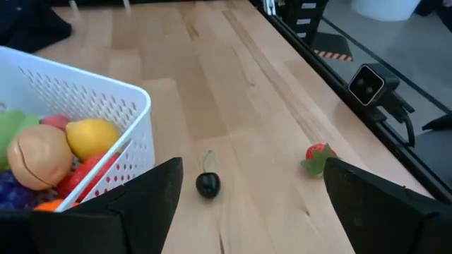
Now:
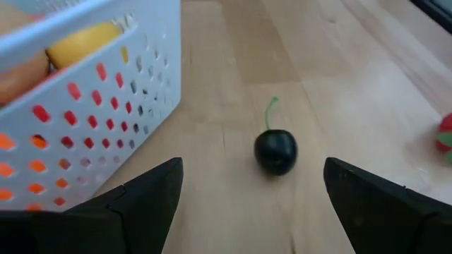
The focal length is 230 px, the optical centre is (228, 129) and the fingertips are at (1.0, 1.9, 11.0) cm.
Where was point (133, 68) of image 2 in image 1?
[130, 159]
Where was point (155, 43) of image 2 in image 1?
[140, 142]
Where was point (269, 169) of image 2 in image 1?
[204, 195]
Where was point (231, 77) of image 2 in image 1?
[183, 137]
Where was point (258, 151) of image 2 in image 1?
[197, 185]
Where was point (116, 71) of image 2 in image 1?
[123, 164]
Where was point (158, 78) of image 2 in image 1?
[142, 157]
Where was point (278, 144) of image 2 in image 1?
[208, 181]
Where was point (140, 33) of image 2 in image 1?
[133, 142]
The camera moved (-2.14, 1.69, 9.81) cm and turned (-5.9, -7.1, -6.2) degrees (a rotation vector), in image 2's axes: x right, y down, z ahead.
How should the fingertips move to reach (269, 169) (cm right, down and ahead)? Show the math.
In image 1: (204, 195)
Lens distortion: small
Without the rotation = (204, 195) rotated by (5.9, 7.1, 6.2) degrees = (227, 168)
Disparity in x = 227 − 269 = -42 px
Pixels from centre = 227 − 228 = -1 px
Depth = (focal length × move right − pixels from centre × move ahead) / disparity = (230 × (-2.14) − (-1) × 9.81) / (-42) = (-492.2 − (-9.81)) / (-42) = -482.39 / (-42) = 11.5 cm
Right of the camera = (x − centre x) × depth / focal length = (269 − 228) × 11.5 / 230 = 2.0 cm
Down from the camera = (y − centre y) × depth / focal length = (169 − 129) × 11.5 / 230 = 2.0 cm
Offset = (right, down, depth) − fingertips = (2.0, 2.0, 11.5) − (1.0, 1.9, 11.0) = (1.0, 0.1, 0.5) cm
Is that point where the fingertips would close? yes
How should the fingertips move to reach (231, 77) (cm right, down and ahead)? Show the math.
In image 1: (183, 137)
Lens distortion: small
Without the rotation = (183, 137) rotated by (5.9, 7.1, 6.2) degrees = (213, 110)
Disparity in y = 110 − 77 = 33 px
Pixels from centre = 110 − 129 = -19 px
Depth = (focal length × move down − pixels from centre × move ahead) / disparity = (230 × 1.69 − (-19) × 9.81) / 33 = (388.7 − (-186.39)) / 33 = 575.09 / 33 = 17.4 cm
Right of the camera = (x − centre x) × depth / focal length = (231 − 228) × 17.4 / 230 = 0.2 cm
Down from the camera = (y − centre y) × depth / focal length = (77 − 129) × 17.4 / 230 = -3.9 cm
Offset = (right, down, depth) − fingertips = (0.2, -3.9, 17.4) − (1.0, 1.9, 11.0) = (-0.8, -5.8, 6.4) cm
Is that point where the fingertips would close? no
